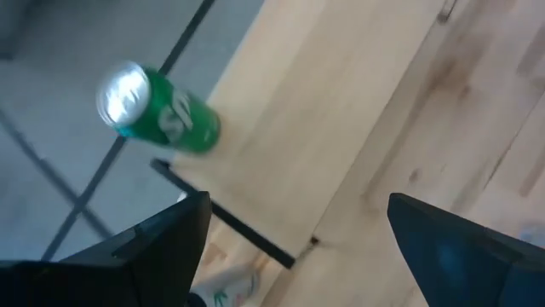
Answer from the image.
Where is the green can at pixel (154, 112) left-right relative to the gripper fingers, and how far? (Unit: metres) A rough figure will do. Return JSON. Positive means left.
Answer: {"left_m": 0.11}
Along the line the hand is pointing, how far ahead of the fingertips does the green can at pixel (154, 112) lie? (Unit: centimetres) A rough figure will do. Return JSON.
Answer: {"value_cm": 13}
